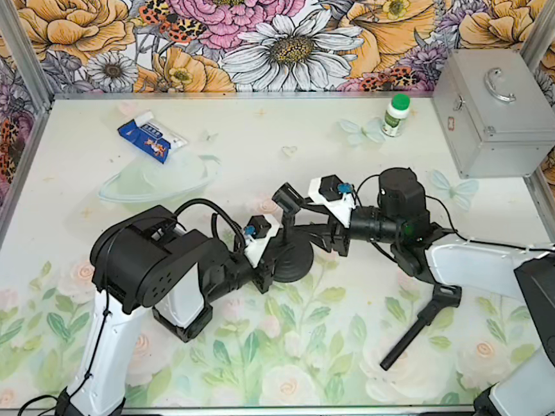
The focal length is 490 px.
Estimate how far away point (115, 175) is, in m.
1.082
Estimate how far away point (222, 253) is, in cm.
78.5
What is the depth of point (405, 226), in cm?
72.9
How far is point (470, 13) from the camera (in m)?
1.094
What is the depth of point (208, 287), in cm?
78.9
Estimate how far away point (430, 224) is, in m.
0.752
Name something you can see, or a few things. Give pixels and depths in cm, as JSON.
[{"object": "white green-capped pill bottle", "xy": [398, 109], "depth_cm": 109.6}, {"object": "blue gauze bandage packet", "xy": [159, 142], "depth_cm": 109.7}]
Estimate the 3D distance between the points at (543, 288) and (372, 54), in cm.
78.5
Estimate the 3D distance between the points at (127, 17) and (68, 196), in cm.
41.6
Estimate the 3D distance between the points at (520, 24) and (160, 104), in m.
0.874
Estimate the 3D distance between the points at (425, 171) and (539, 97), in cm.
27.9
